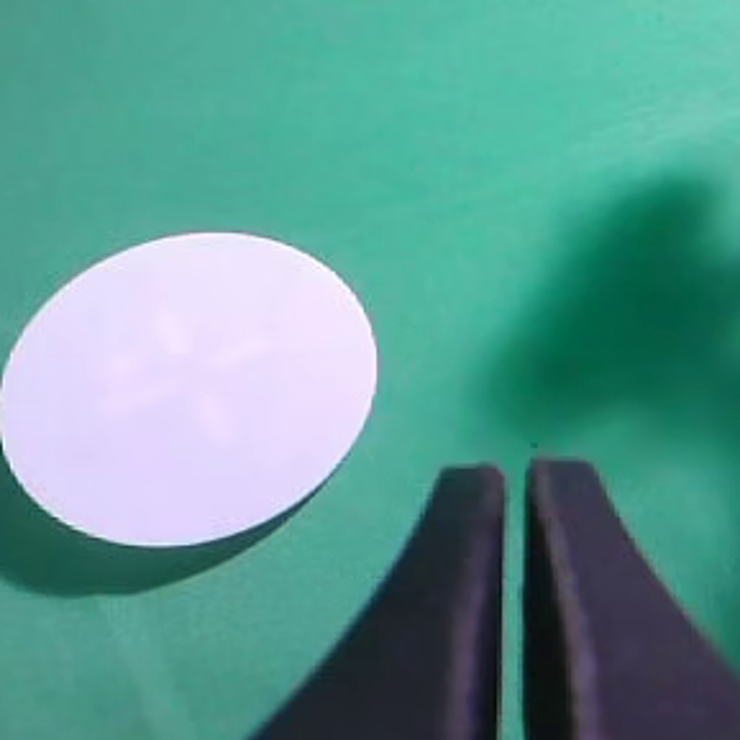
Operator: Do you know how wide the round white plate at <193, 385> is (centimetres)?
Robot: 11.9 cm.
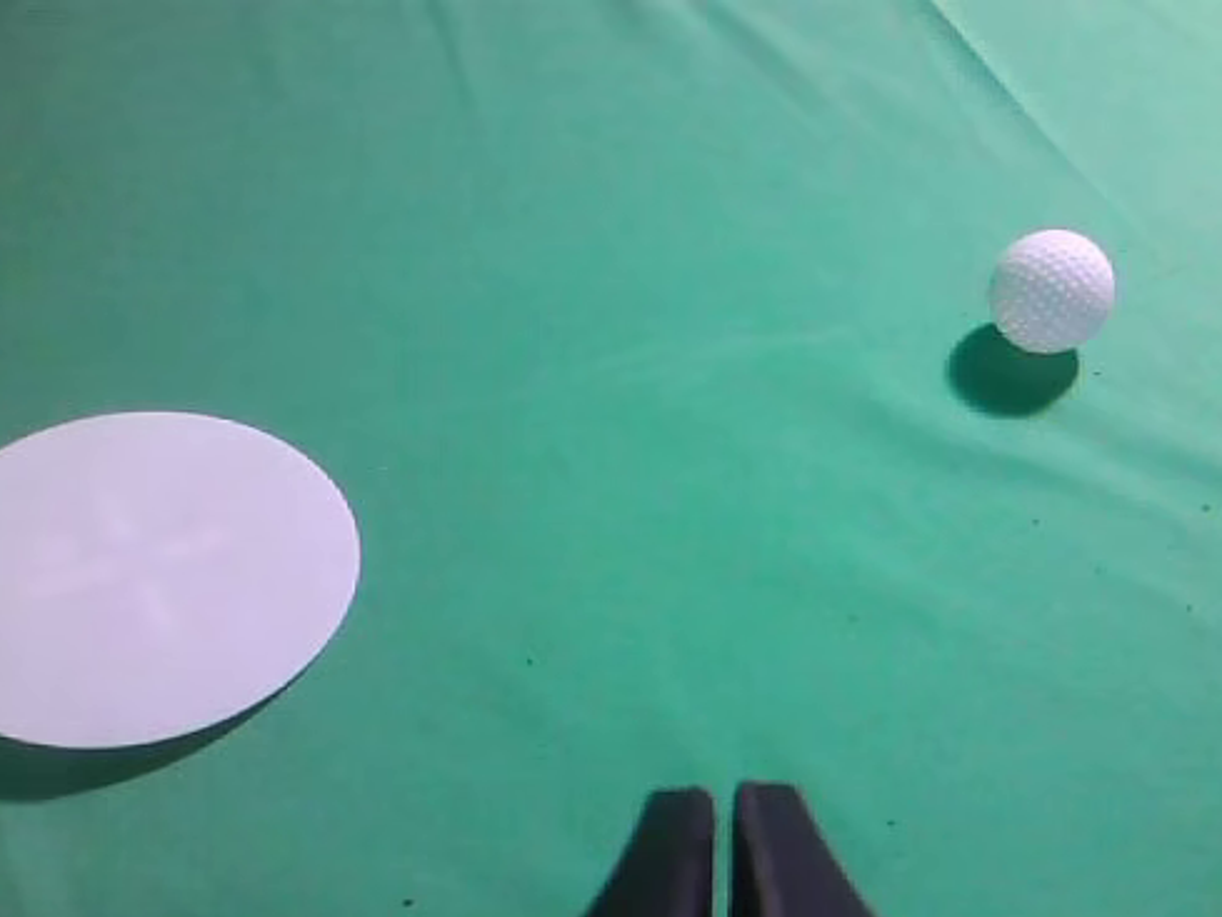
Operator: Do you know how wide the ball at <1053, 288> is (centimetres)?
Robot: 3.8 cm.
